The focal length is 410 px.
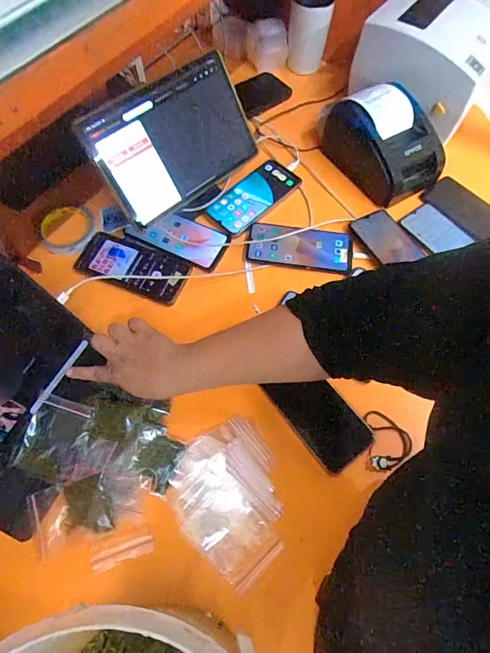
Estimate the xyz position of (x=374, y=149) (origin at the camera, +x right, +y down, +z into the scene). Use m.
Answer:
(0.232, -0.317, 0.727)

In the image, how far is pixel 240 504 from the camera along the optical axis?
491 mm

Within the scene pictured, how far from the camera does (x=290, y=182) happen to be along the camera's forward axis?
702 mm

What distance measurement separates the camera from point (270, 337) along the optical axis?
0.444 meters

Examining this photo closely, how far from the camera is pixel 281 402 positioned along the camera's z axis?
0.531 meters

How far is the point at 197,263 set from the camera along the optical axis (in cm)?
63.7

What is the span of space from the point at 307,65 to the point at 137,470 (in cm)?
92.8

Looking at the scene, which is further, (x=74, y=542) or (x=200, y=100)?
(x=200, y=100)

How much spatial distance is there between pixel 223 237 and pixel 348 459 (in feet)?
1.236

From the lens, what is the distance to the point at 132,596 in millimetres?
448

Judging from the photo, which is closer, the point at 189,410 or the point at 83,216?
the point at 189,410

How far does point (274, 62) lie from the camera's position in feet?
2.883

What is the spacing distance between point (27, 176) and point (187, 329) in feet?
1.100

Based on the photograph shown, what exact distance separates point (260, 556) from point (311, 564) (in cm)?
5.8

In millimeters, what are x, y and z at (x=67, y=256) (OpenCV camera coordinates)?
(-275, -108, 633)

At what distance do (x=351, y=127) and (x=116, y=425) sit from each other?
24.09 inches

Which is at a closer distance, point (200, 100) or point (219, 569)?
point (219, 569)

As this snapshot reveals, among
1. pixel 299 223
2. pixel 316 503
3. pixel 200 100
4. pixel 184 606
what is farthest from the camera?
pixel 299 223

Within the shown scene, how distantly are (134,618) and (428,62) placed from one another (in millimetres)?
780

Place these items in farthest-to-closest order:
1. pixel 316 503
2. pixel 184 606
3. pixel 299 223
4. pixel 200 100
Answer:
1. pixel 299 223
2. pixel 200 100
3. pixel 316 503
4. pixel 184 606

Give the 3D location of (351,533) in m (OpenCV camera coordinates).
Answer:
(0.117, 0.227, 0.449)

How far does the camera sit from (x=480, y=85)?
65.1 centimetres

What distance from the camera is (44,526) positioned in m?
0.473
